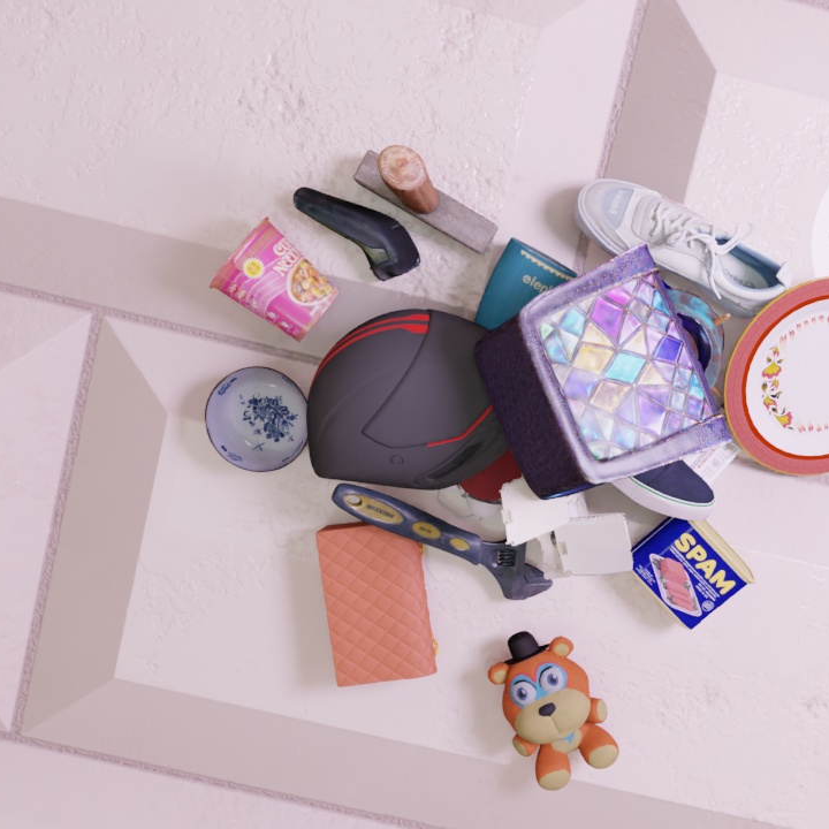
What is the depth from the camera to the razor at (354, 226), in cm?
113.1
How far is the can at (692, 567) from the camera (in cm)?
116.3
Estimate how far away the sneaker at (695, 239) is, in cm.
110.3
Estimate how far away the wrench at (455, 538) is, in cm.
114.1
